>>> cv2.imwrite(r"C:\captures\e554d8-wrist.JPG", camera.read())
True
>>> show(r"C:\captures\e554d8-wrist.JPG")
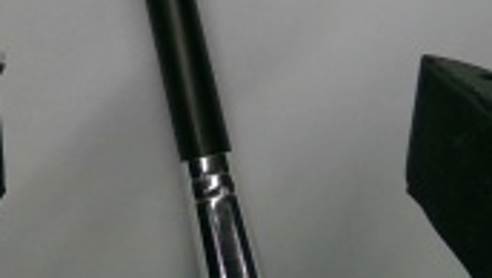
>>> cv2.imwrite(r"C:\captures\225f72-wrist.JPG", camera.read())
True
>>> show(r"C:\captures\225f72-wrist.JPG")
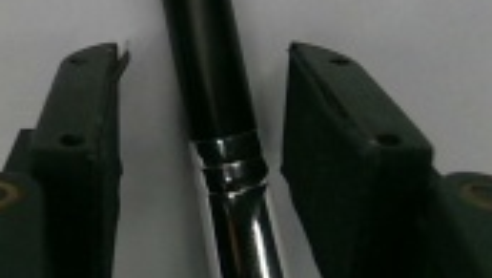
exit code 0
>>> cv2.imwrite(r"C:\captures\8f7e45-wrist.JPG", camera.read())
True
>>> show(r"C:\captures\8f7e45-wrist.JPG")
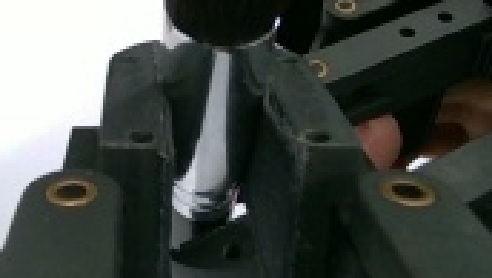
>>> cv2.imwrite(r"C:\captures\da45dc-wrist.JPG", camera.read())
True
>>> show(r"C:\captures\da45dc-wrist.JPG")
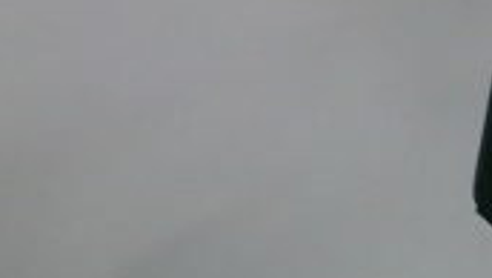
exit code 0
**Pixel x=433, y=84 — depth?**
28.2 cm.

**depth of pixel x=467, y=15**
32.1 cm.

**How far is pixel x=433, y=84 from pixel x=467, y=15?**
6.1 cm.

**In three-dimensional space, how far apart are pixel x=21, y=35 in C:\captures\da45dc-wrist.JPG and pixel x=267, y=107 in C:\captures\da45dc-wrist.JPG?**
11.1 cm.

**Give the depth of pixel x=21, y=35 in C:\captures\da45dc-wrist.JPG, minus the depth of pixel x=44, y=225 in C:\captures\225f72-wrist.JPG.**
19.6 cm.

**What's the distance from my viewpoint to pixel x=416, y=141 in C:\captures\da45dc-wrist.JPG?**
25.8 cm.

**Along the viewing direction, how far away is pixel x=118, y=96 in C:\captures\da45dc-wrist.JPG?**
24.7 cm.

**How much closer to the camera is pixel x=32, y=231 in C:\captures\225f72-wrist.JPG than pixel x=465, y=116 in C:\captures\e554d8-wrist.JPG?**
2.9 cm.

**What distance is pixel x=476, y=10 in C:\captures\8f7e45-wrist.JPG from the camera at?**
15.6 cm.

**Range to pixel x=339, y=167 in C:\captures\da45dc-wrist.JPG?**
24.2 cm.

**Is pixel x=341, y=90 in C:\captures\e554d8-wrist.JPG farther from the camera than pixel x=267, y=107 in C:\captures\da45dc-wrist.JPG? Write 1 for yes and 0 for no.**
0

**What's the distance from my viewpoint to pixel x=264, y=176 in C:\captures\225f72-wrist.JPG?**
10.4 cm.

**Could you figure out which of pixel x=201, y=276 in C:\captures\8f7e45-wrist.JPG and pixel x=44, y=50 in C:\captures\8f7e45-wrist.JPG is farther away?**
Pixel x=44, y=50 in C:\captures\8f7e45-wrist.JPG.

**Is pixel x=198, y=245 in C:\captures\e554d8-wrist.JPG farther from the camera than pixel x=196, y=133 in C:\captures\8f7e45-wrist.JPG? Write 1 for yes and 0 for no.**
1

